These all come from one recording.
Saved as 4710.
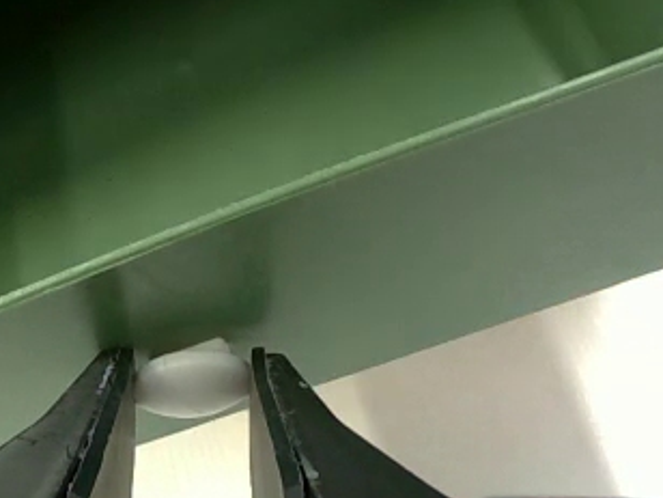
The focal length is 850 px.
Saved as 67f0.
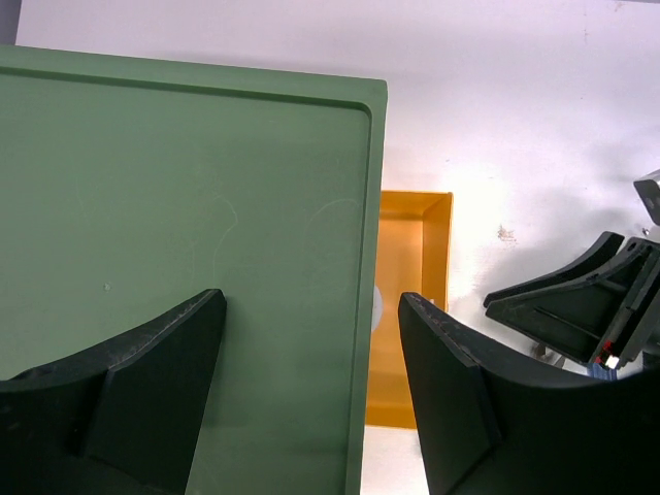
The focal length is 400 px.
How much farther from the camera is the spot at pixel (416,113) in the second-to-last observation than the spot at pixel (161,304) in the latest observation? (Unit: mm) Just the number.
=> 47
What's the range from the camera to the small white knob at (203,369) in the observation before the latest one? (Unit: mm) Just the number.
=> 147
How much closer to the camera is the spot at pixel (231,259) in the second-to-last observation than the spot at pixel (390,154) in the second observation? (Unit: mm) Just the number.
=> 255
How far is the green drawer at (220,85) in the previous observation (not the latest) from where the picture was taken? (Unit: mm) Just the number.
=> 223
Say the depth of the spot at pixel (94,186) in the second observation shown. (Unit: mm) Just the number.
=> 158
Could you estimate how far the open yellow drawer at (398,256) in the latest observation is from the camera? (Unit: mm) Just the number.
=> 373
